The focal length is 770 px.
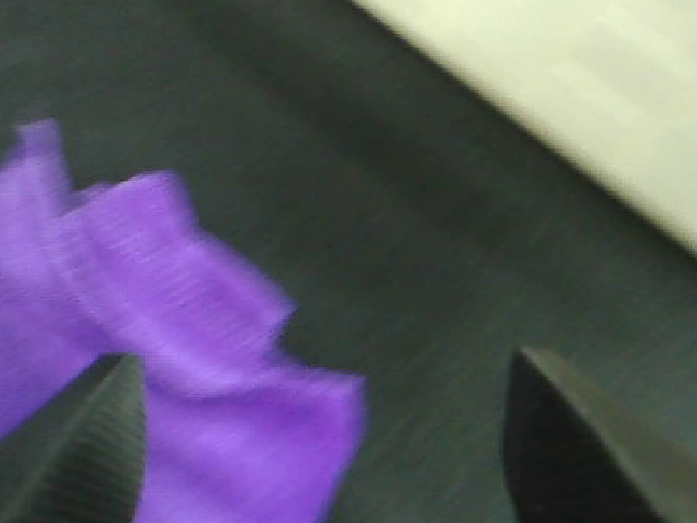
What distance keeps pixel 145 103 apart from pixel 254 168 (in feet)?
0.151

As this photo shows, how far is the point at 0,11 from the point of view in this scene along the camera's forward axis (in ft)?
0.893

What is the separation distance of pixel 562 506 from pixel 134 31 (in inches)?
9.71

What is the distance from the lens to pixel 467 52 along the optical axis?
31.3 cm

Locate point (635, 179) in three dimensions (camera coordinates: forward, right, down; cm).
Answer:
(30.4, 11.2, -3.2)

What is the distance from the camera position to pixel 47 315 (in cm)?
21.6

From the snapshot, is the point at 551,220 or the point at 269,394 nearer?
the point at 269,394

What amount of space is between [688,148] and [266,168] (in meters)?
0.152

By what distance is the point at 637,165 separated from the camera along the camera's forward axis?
11.77 inches

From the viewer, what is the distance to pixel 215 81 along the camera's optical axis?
0.945 feet

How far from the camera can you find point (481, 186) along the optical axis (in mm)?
303

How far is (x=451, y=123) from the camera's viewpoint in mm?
317

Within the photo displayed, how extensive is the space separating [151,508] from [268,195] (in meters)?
0.111

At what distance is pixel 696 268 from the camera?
1.035 feet

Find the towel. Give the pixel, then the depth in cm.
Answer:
(171, 333), 22.6 cm

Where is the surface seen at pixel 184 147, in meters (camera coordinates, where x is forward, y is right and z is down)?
(0.266, -0.058, -0.040)

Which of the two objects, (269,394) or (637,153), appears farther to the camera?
(637,153)
